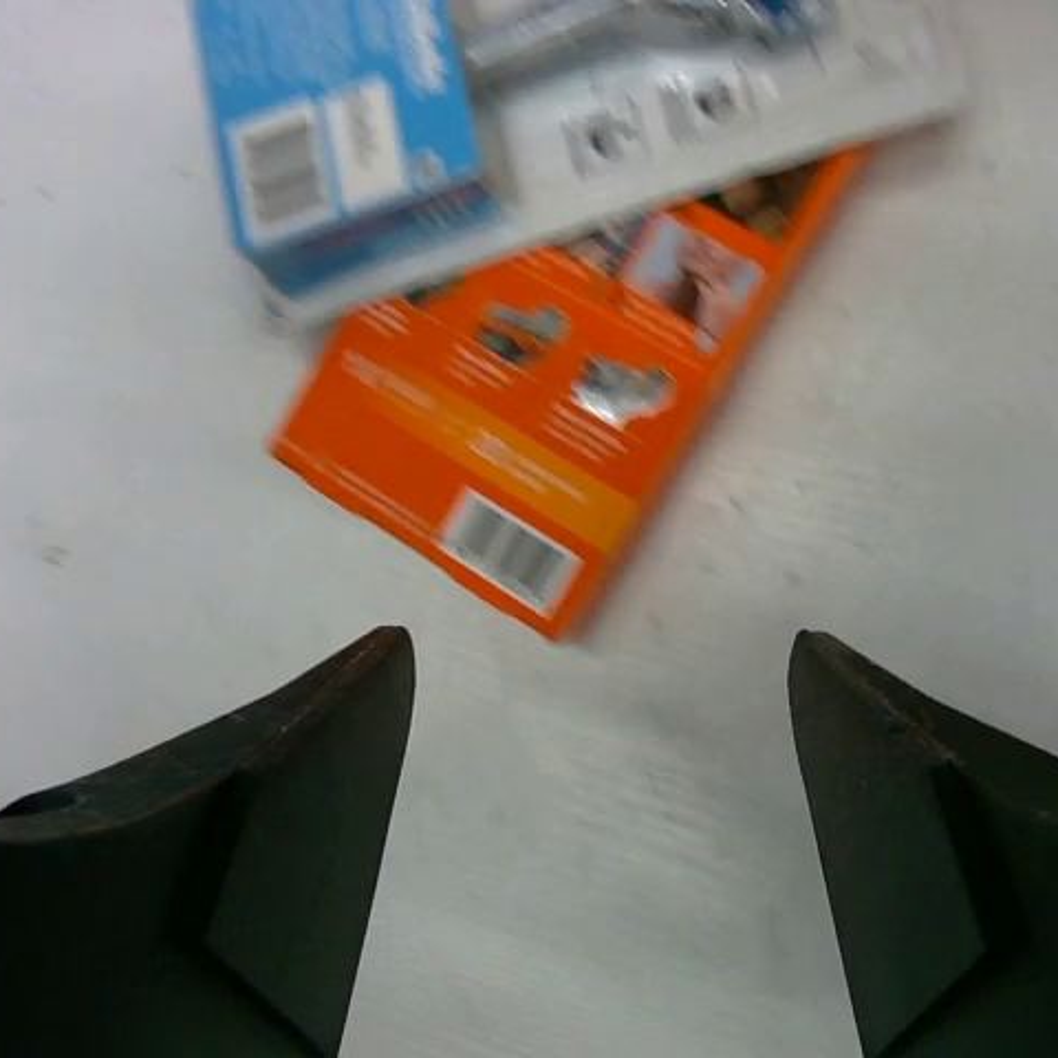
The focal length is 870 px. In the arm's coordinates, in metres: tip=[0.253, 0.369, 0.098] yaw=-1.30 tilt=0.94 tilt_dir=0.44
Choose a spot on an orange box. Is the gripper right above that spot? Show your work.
Orange box: pixel (505, 413)
Spot straight below the gripper: (664, 610)
Gap right in the image ≈ -0.038 m
Gap up in the image ≈ 0.051 m
Image right, in the arm's axes = (cos(yaw), sin(yaw)) = (cos(-1.30), sin(-1.30)) = (0.267, -0.964)
Image up, in the arm's axes = (-sin(yaw), cos(yaw)) = (0.964, 0.267)
Move = gap right × image right + gap up × image up = -0.038 × (0.267, -0.964) + 0.051 × (0.964, 0.267) = (0.039, 0.050) m
New position = tip + move = (0.253, 0.369) + (0.039, 0.050) = (0.292, 0.419) m
Distance to move = √(0.039² + 0.050²) = 0.063 m
Lined up (within 0.02 m)? 0.063 ≥ 0.02, so no
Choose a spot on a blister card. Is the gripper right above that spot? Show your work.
Blister card: pixel (638, 122)
Spot straight below the gripper: (664, 610)
Gap right in the image ≈ -0.004 m
Gap up in the image ≈ 0.126 m
Image right, in the arm's axes = (cos(yaw), sin(yaw)) = (cos(-1.30), sin(-1.30)) = (0.267, -0.964)
Image up, in the arm's axes = (-sin(yaw), cos(yaw)) = (0.964, 0.267)
Move = gap right × image right + gap up × image up = -0.004 × (0.267, -0.964) + 0.126 × (0.964, 0.267) = (0.120, 0.037) m
New position = tip + move = (0.253, 0.369) + (0.120, 0.037) = (0.373, 0.406) m
Distance to move = √(0.120² + 0.037²) = 0.126 m
Lined up (within 0.02 m)? 0.126 ≥ 0.02, so no
